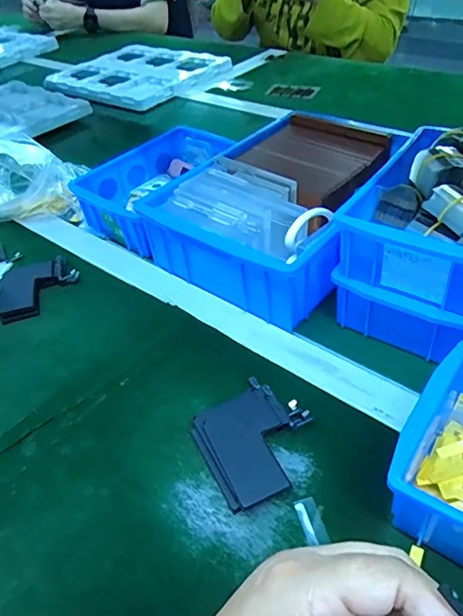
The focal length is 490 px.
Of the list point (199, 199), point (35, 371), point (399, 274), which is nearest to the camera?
point (399, 274)

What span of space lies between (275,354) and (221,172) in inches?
9.03

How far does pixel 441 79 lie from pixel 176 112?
53.1 centimetres

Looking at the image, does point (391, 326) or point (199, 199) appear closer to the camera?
point (391, 326)

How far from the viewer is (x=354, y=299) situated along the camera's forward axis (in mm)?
426

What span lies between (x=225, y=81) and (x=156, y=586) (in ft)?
3.258

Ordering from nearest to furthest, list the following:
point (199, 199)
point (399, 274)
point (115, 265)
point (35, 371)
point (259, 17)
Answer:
point (399, 274)
point (35, 371)
point (199, 199)
point (115, 265)
point (259, 17)

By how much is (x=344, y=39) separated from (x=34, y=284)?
1.014 metres

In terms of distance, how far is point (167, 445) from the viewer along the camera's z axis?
0.381 metres

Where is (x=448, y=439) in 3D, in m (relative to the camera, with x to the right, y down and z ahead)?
(0.151, 0.092, 0.337)

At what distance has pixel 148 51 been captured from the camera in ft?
3.950

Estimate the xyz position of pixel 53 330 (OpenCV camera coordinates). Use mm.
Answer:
(-179, 23, 489)

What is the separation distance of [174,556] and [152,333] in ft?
0.699

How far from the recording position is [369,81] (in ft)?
3.164

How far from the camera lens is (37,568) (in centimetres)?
31.7

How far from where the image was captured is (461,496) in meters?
0.303

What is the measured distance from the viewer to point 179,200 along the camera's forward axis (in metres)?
0.517

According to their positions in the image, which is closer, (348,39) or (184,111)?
(184,111)

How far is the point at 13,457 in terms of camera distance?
38.2cm

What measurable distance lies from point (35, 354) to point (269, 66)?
0.901 metres

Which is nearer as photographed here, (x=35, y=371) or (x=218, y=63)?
(x=35, y=371)

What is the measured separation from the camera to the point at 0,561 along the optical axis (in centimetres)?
32.2

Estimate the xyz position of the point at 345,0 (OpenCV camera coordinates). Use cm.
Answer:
(26.3, -71.0, 111.8)
